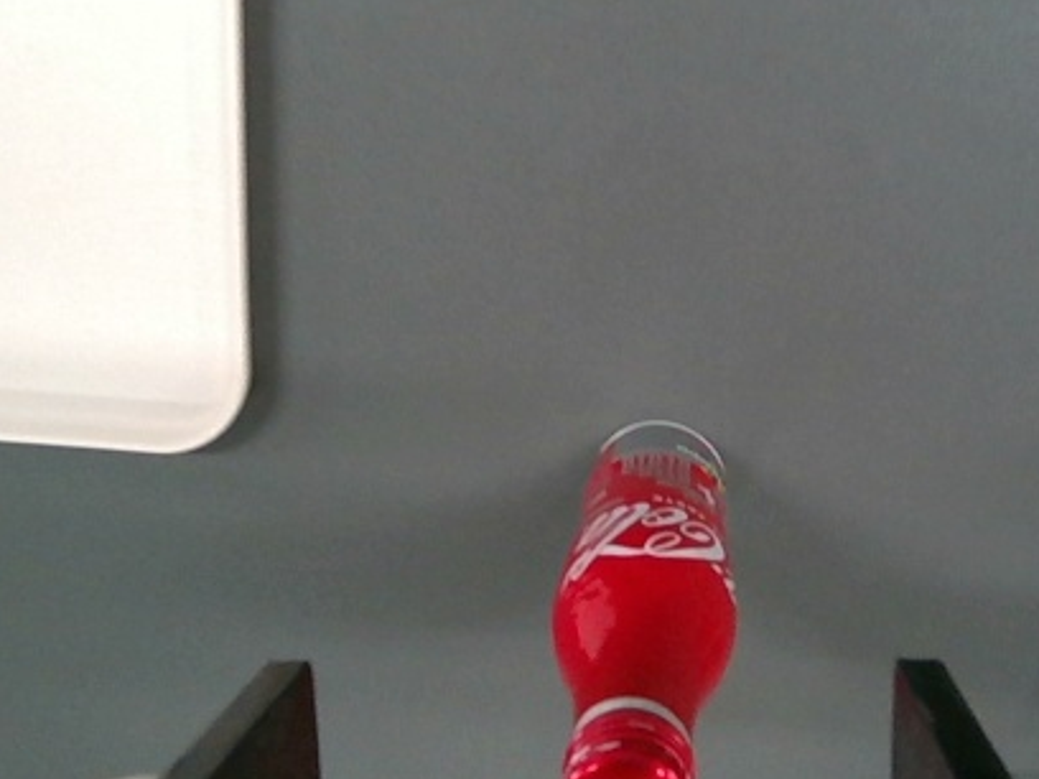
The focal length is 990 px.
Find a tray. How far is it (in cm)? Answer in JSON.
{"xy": [42, 245], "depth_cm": 36.2}
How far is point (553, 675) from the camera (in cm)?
40.0
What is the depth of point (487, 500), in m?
0.383
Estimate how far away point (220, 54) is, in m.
0.346
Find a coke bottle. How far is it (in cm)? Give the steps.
Pixel: (648, 589)
Opposite edges: (556, 644), (732, 644)
Size in pixels = 732 - 556 = 176 px
True size ~ 4.7 cm
Distance from the camera = focal length * true size / size in pixels = 990 * 4.7 / 176 = 26.4 cm
